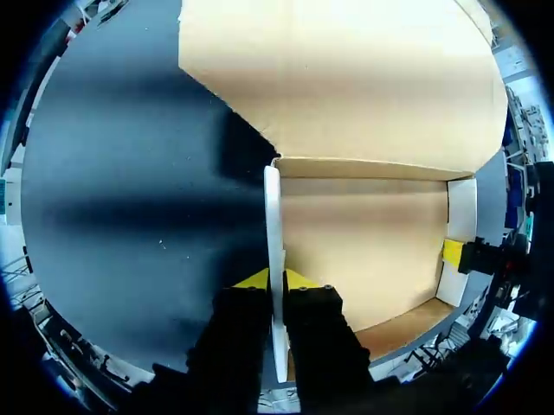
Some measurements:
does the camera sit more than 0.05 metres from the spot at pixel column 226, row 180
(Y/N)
Y
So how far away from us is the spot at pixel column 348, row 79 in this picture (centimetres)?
11 centimetres
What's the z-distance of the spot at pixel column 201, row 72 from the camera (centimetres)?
10 centimetres
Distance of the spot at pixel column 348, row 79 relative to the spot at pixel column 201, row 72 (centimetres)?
11 centimetres
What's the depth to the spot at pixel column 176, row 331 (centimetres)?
10 centimetres
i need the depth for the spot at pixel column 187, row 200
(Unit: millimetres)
104 millimetres
